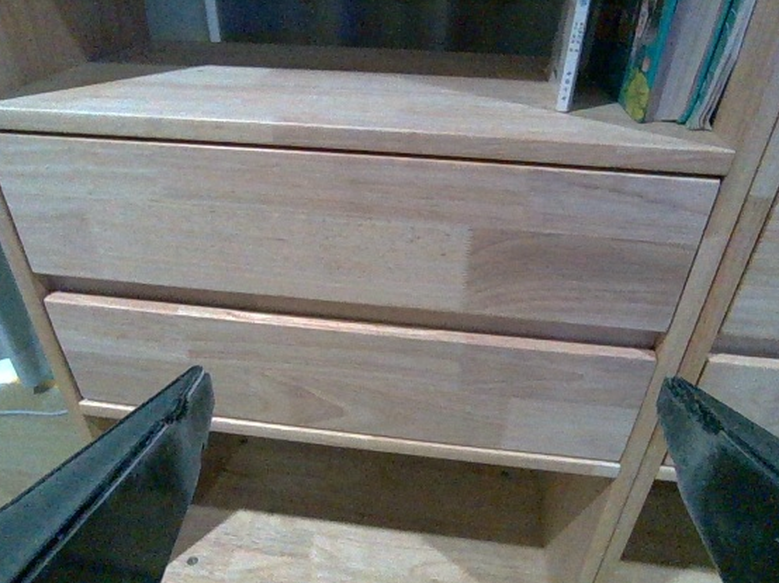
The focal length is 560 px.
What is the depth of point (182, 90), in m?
0.483
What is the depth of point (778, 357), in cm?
44.7
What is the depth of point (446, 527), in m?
0.796
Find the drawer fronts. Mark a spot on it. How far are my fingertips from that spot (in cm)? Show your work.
Where the fingertips would meet: pixel (432, 392), depth ≈ 10.2 cm
Drawer fronts: pixel (342, 232), depth ≈ 43.0 cm
Ahead = object depth - fingertip depth = 43.0 - 10.2 = 32.8 cm
Right of the fingertips ≈ -4.0 cm
Down from the fingertips ≈ -5.3 cm
Total distance = √(ahead² + right² + down²) = √(32.8² + (-4.0)² + (-5.3)²) = 33.5 cm
